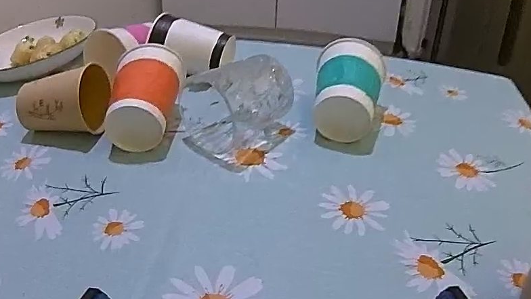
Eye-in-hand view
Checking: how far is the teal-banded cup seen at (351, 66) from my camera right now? about 15 inches
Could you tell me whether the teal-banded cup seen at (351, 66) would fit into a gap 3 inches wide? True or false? true
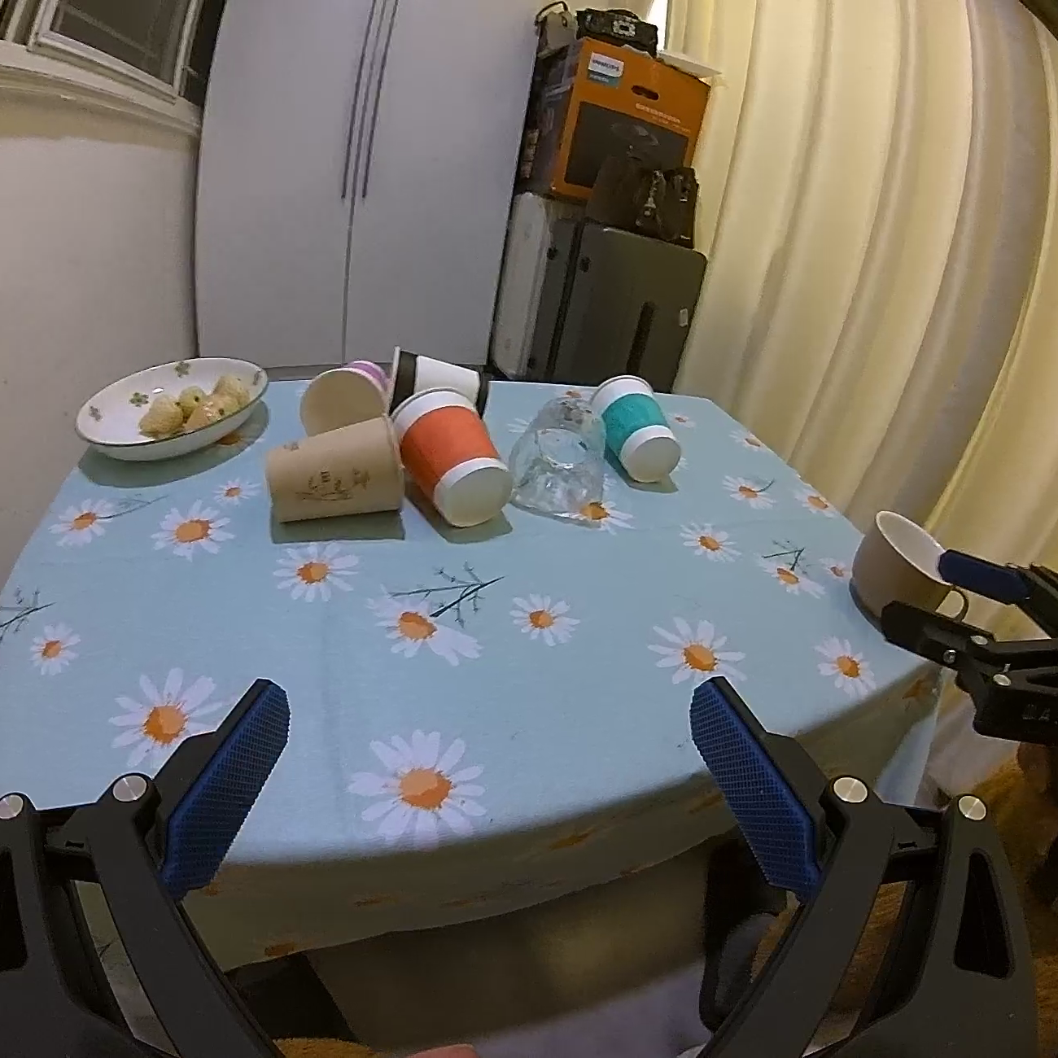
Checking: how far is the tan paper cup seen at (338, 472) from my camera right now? about 12 inches
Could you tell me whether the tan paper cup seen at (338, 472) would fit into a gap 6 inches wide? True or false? true
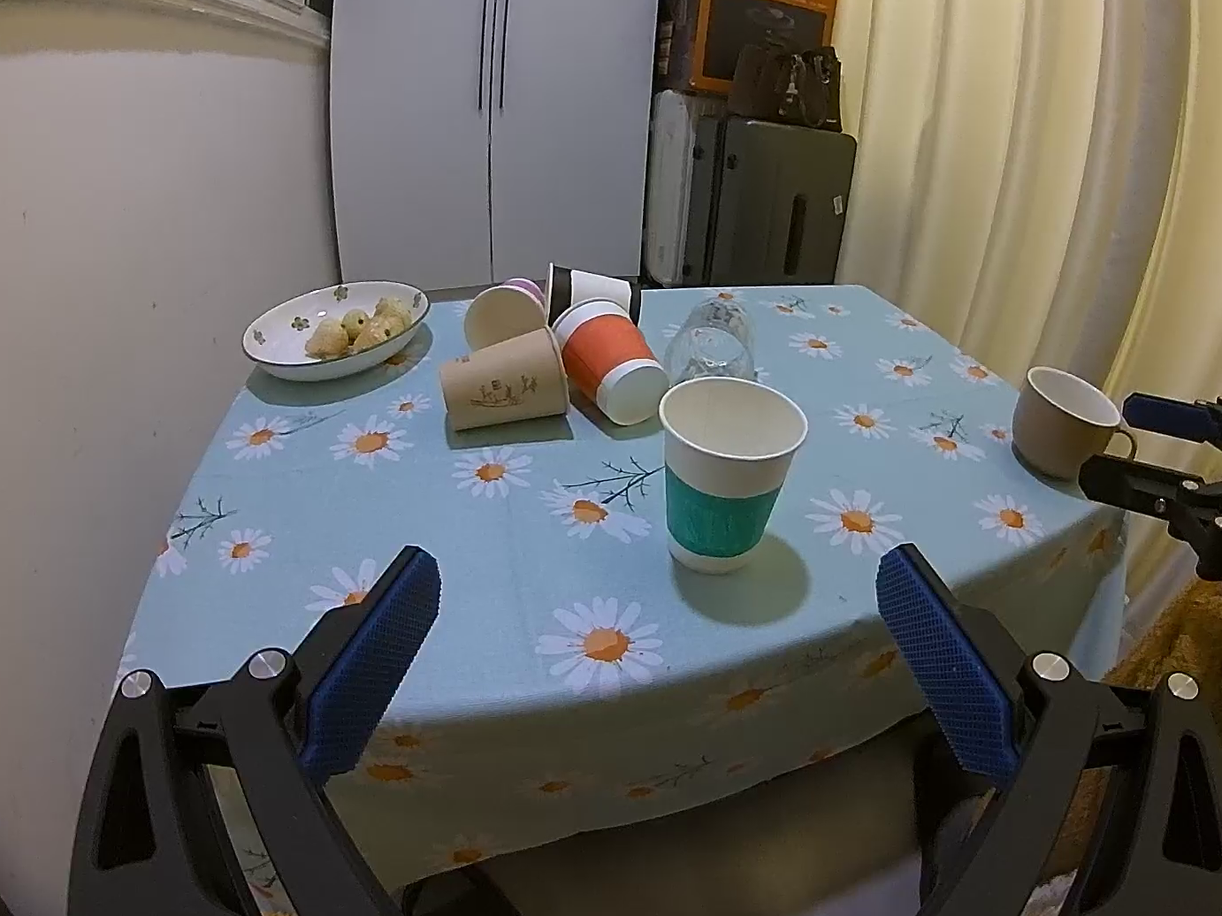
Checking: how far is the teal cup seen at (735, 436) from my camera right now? about 12 inches
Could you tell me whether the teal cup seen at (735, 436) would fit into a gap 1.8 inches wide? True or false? false
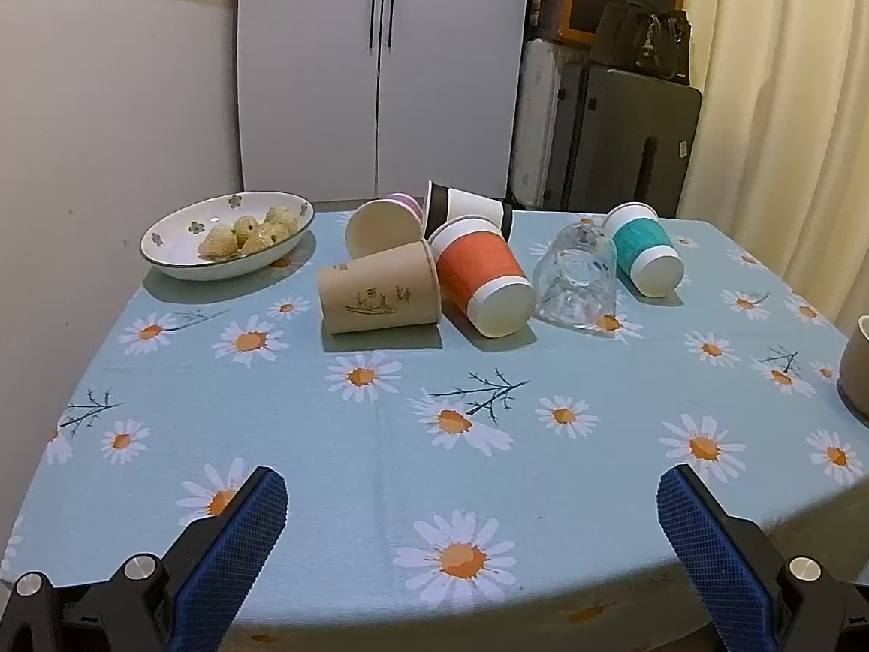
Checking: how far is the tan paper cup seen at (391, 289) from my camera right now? about 13 inches
